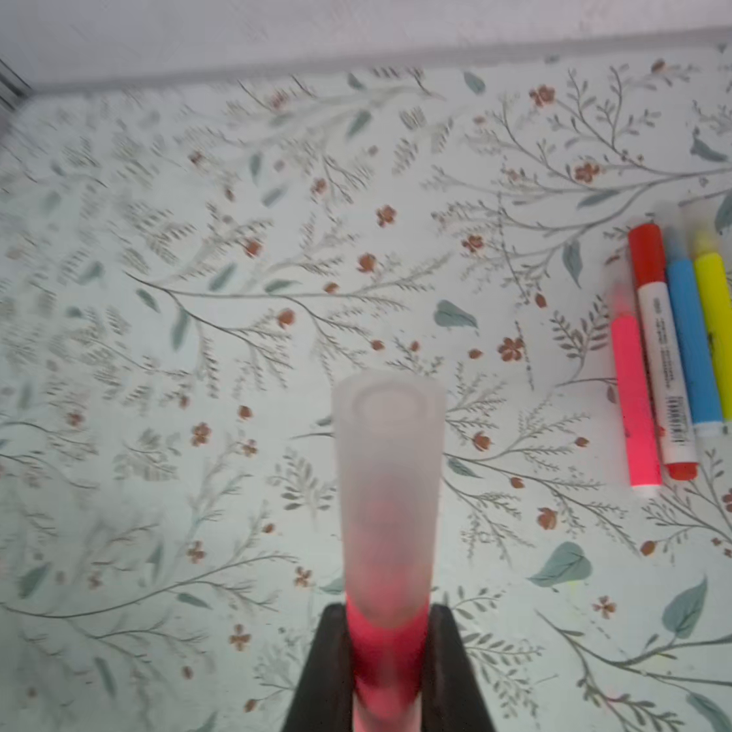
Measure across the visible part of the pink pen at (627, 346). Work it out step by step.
True size ≈ 13.7 cm
Opposite edges: (616, 263), (648, 496)
Size in pixels = sqrt((648 - 616)^2 + (496 - 263)^2) = 235 px
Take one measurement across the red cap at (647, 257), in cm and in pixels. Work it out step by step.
True size ≈ 3.5 cm
Opposite edges: (642, 224), (652, 281)
Size in pixels = sqrt((652 - 642)^2 + (281 - 224)^2) = 58 px
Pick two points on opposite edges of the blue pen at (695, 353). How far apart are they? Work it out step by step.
True size ≈ 13.2 cm
Opposite edges: (668, 210), (711, 436)
Size in pixels = sqrt((711 - 668)^2 + (436 - 210)^2) = 230 px
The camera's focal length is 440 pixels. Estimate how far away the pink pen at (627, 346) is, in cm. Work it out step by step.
Distance from the camera = focal length * true size / size in pixels = 440 * 13.7 / 235 = 25.7 cm
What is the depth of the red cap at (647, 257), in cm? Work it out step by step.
Distance from the camera = focal length * true size / size in pixels = 440 * 3.5 / 58 = 26.6 cm
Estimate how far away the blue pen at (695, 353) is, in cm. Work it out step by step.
Distance from the camera = focal length * true size / size in pixels = 440 * 13.2 / 230 = 25.3 cm
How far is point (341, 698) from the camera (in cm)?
6.8
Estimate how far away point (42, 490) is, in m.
0.359
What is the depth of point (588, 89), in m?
0.326
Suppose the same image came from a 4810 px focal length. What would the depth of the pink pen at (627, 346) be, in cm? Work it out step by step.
Distance from the camera = focal length * true size / size in pixels = 4810 * 13.7 / 235 = 280.4 cm
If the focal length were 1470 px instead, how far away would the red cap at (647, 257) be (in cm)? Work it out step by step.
Distance from the camera = focal length * true size / size in pixels = 1470 * 3.5 / 58 = 88.7 cm
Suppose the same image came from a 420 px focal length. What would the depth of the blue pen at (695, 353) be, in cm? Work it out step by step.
Distance from the camera = focal length * true size / size in pixels = 420 * 13.2 / 230 = 24.1 cm
